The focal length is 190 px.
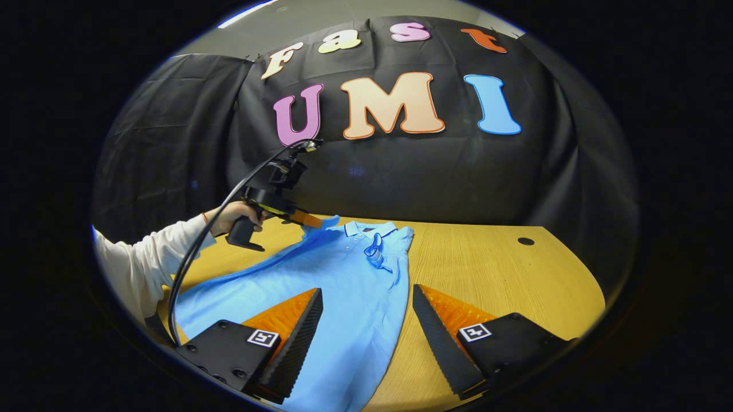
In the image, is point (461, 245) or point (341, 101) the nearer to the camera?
point (461, 245)

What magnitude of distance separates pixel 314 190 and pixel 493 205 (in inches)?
27.86

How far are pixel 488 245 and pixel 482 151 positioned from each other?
342 mm

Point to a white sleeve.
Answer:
(137,262)

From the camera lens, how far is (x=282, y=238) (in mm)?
528

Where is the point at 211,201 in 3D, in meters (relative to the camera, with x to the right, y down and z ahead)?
(-0.842, -0.057, 0.714)

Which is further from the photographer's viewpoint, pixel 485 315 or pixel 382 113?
pixel 382 113

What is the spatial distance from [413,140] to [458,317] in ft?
1.971

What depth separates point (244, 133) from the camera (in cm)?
77.4

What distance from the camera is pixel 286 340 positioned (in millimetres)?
62

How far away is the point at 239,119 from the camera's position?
757 millimetres

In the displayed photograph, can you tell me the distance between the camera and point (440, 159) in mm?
554

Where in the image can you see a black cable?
(193, 250)

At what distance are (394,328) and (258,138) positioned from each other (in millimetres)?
1016

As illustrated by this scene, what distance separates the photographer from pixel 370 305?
0.824ft

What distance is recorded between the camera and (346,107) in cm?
59.3

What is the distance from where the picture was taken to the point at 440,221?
2.043 ft

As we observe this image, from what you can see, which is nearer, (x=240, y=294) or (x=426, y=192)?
(x=240, y=294)

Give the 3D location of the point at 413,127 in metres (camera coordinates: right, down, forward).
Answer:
(0.154, -0.323, 0.551)
